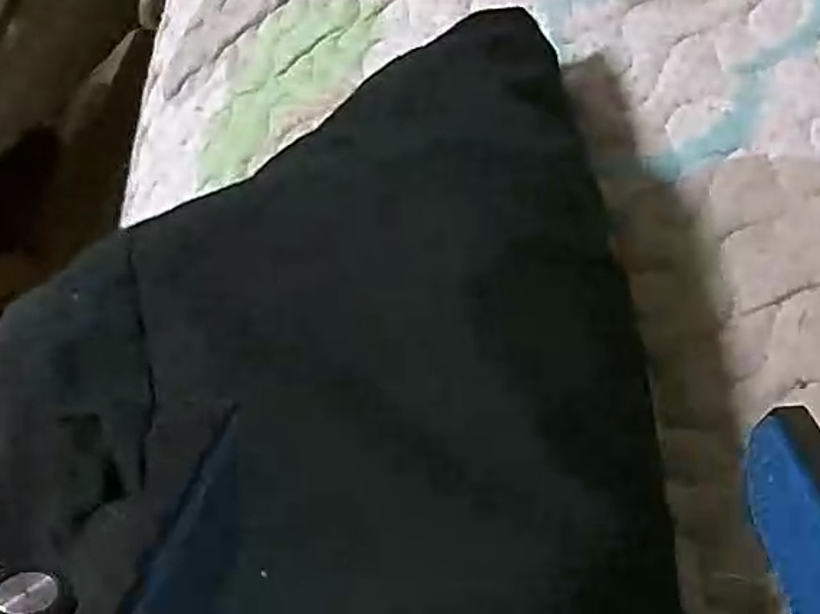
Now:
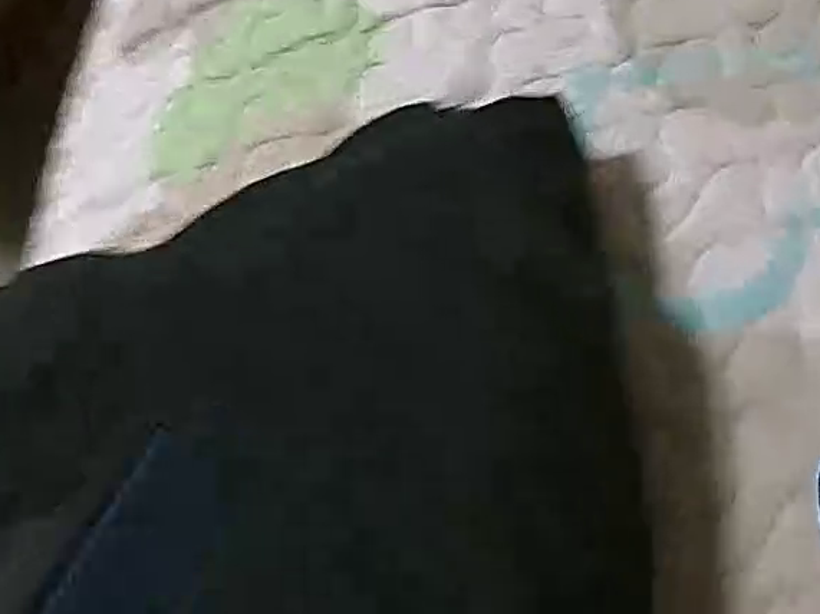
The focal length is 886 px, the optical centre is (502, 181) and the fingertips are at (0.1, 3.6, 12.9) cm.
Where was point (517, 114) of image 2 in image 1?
[488, 24]
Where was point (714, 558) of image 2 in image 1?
[721, 370]
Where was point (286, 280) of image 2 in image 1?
[301, 214]
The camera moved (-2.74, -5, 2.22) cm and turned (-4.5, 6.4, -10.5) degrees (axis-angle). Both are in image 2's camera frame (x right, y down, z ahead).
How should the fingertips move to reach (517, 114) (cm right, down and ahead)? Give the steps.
In image 1: (488, 24)
Lens distortion: small
Without the rotation = (488, 24) rotated by (4.5, -6.4, 10.5) degrees = (424, -59)
Parallax in y = -59 - 114 = -173 px
Pixels from centre = -59 - 181 = -240 px
Depth = (focal length · move down - pixels from centre · move ahead) / parallax = (886 · (-5) - (-240) · 2.22) / (-173) = (-4430 - (-532.8)) / (-173) = -3897.2 / (-173) = 22.5 cm
Right of the camera = (x - centre x) · depth / focal length = (517 - 502) · 22.5 / 886 = 0.4 cm
Down from the camera = (y - centre y) · depth / focal length = (114 - 181) · 22.5 / 886 = -1.7 cm
Offset = (right, down, depth) - fingertips = (0.4, -1.7, 22.5) - (0.1, 3.6, 12.9) = (0.3, -5.3, 9.6) cm
Is that point where the fingertips would close? no
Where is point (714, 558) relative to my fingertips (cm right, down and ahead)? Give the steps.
In image 1: (721, 370)
Lens distortion: too large to triangulate
Estimated depth ≈ 18.2 cm
Right of the camera ≈ 4.8 cm
Down from the camera ≈ 8.5 cm
Offset = (right, down, depth) - fingertips = (4.8, 8.5, 18.2) - (0.1, 3.6, 12.9) = (4.7, 4.9, 5.3) cm
Is that point where the fingertips would close? no
